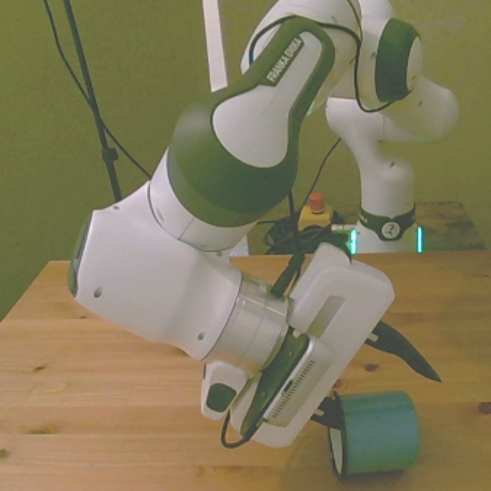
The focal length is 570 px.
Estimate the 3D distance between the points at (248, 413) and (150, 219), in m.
0.197
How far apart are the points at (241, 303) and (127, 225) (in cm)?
10.9
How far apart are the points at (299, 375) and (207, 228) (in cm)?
15.8
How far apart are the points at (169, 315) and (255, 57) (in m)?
0.231
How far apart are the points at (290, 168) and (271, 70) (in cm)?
10.1
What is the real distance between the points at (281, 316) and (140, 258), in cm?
12.4
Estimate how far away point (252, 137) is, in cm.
41.9
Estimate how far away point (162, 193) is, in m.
0.464
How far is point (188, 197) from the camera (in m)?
0.436
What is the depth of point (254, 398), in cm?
52.5
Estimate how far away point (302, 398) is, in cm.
53.2
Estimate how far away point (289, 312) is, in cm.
49.2
